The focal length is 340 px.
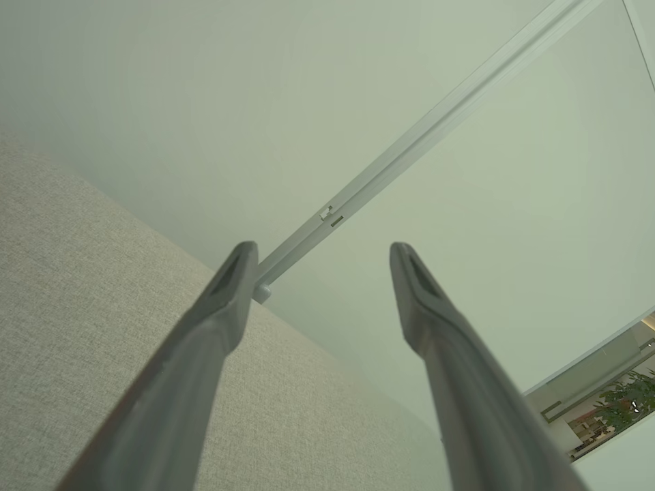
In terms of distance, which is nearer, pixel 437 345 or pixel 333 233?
pixel 437 345

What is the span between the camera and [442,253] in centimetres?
85.8

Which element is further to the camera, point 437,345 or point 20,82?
point 20,82

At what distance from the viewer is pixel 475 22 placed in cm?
61.2

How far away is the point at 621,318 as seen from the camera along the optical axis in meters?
1.07

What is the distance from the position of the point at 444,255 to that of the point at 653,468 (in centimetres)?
280.8

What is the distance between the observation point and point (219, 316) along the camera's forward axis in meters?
0.08

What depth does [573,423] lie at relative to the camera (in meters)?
3.28

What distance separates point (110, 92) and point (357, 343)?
83.1 centimetres

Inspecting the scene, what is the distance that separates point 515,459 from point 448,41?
73.3 cm

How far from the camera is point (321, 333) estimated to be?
927 mm

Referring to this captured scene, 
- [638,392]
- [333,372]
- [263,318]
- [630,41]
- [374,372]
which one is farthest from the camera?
[638,392]

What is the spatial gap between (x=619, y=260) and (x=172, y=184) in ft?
3.90

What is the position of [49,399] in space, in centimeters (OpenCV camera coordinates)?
(-17.4, 9.7, 19.7)

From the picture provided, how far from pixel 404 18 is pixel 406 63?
0.250ft

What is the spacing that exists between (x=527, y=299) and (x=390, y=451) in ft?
2.26

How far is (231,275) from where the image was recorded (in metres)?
0.09

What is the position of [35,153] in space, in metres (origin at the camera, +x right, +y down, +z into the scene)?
(-0.312, -0.098, 0.329)

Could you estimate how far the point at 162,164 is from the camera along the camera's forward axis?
24.86 inches

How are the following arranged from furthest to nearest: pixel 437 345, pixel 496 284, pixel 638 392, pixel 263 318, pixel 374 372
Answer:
pixel 638 392 > pixel 374 372 > pixel 496 284 > pixel 263 318 > pixel 437 345

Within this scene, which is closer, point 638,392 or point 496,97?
point 496,97

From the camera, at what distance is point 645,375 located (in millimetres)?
3104

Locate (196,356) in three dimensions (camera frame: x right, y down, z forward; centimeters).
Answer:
(-2.7, 2.3, 6.9)
